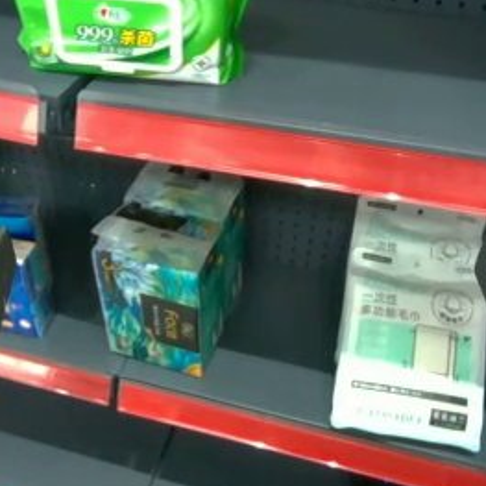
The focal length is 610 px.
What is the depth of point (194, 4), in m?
0.48
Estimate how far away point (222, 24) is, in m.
0.49
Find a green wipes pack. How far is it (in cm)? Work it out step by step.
Pixel: (128, 10)
Edge pixels: (13, 3), (243, 16)
Apparent size = √((243 - 13)² + (16 - 3)²) = 230 px
Physical size ≈ 19.2 cm
Depth = focal length × physical size / apparent size = 610 × 19.2 / 230 = 50.9 cm
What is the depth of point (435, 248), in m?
0.78
